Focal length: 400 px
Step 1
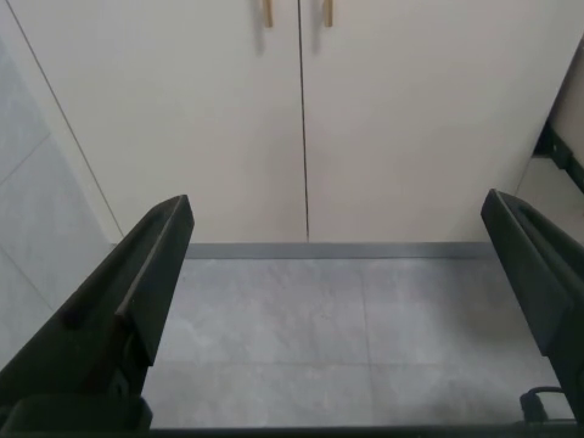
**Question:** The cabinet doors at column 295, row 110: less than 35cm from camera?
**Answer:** no

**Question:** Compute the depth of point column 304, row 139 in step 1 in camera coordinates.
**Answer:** 72.7cm, roughly.

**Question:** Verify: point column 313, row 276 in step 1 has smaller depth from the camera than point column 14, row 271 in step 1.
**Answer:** no

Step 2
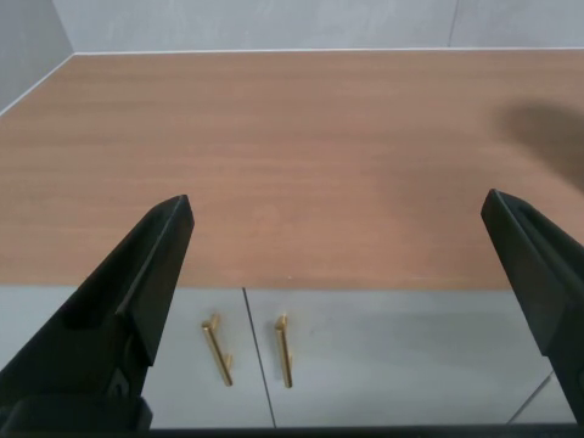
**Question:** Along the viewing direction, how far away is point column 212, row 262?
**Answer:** Roughly 41.7cm from the viewpoint.

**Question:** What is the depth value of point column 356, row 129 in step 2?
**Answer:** It's roughly 59.6cm from the lens.

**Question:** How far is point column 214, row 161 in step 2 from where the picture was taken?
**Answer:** About 54.8cm from the camera.

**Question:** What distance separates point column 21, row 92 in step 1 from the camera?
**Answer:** About 65.3cm.

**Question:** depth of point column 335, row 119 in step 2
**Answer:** That's 61.9cm.

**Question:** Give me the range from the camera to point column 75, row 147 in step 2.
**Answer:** Roughly 58.8cm from the viewpoint.

